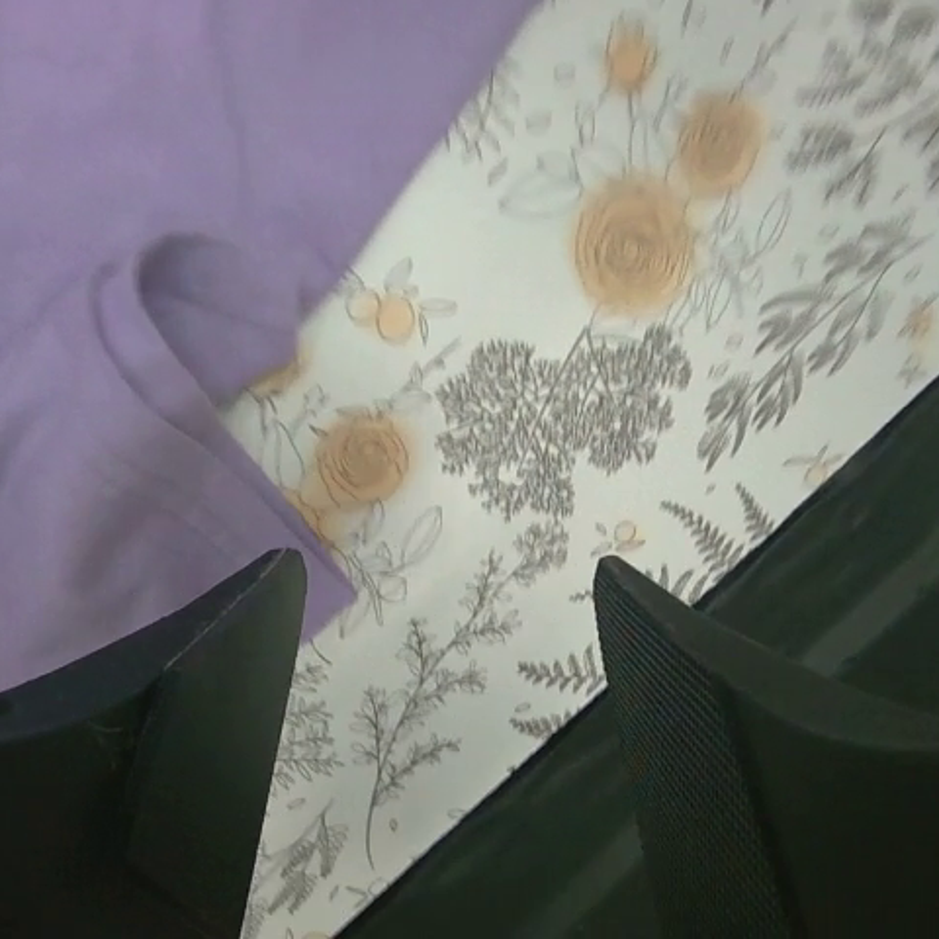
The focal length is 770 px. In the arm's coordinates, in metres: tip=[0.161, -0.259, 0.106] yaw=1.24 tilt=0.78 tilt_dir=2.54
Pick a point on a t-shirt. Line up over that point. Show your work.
T-shirt: at (106, 196)
Where the gripper would land: (373, 499)
Gap right in the image ≈ -0.070 m
Gap up in the image ≈ 0.084 m
Image right, in the arm's axes = (cos(yaw), sin(yaw)) = (cos(1.24), sin(1.24)) = (0.325, 0.946)
Image up, in the arm's axes = (-sin(yaw), cos(yaw)) = (-0.946, 0.325)
Move = gap right × image right + gap up × image up = -0.070 × (0.325, 0.946) + 0.084 × (-0.946, 0.325) = (-0.102, -0.039) m
Target = tip + move = (0.161, -0.259) + (-0.102, -0.039) = (0.059, -0.298) m
Distance to move = √((-0.102)² + (-0.039)²) = 0.109 m
Lined up before the move (within 0.02 m)? 0.109 ≥ 0.02, so no
